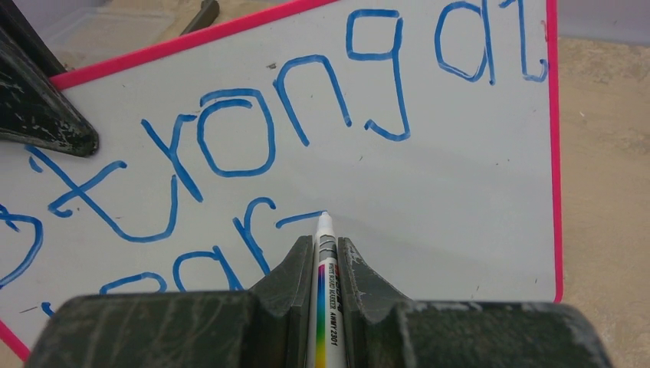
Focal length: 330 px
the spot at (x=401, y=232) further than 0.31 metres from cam No.
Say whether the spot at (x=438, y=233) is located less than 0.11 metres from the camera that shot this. No.
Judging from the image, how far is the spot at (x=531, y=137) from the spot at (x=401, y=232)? About 0.10 metres apart.
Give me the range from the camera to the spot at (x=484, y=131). That's 0.20 metres.
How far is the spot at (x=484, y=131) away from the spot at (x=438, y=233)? I get 0.07 metres.
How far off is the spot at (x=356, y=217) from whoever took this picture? Approximately 0.20 metres.
